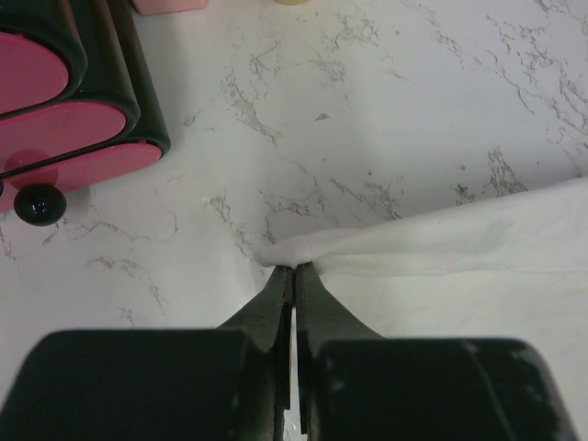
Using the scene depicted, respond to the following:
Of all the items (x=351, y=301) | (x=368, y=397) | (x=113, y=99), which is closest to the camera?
(x=368, y=397)

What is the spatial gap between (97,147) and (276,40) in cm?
17.3

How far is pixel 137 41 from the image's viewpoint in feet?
0.893

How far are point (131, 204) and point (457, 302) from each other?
273 millimetres

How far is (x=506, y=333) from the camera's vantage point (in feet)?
0.943

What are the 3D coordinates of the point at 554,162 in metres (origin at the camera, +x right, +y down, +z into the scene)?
(0.219, -0.051, 0.306)

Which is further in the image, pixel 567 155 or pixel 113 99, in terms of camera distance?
pixel 567 155

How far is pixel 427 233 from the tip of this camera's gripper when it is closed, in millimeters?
84

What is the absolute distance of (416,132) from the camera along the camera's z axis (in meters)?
0.305

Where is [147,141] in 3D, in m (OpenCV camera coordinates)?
(-0.106, -0.056, 0.250)

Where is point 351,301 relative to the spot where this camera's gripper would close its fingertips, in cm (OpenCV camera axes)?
(4.1, 4.2, 12.4)

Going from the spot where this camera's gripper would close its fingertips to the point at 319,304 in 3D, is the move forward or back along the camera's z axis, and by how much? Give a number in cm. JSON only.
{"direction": "back", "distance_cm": 5.5}

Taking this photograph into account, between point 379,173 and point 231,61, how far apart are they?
15.8cm

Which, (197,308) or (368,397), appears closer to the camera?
(368,397)

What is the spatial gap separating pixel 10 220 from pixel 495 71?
0.425 metres

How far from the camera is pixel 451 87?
311 mm

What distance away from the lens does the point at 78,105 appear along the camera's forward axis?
18.1 cm

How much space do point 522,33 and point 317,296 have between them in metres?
0.348

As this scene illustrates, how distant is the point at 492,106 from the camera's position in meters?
0.310

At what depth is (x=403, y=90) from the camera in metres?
0.309

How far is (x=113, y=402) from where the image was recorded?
0.099ft

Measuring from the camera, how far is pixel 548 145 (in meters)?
0.307

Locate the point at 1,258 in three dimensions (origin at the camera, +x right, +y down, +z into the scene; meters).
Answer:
(-0.235, 0.029, 0.281)

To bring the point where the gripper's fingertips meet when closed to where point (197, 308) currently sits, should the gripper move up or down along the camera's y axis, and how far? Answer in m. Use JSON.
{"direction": "down", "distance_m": 0.049}

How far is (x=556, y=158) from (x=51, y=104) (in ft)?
1.202

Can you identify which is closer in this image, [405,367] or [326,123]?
[405,367]

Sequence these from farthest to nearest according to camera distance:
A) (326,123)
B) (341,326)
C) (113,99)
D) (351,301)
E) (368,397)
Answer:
(326,123) > (351,301) > (113,99) > (341,326) > (368,397)
